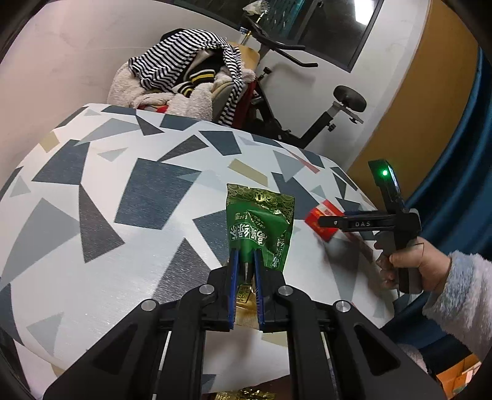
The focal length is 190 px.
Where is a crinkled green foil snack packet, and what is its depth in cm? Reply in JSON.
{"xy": [260, 215], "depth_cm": 13.0}
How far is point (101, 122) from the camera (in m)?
0.328
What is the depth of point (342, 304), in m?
0.061
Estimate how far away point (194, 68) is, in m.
0.614
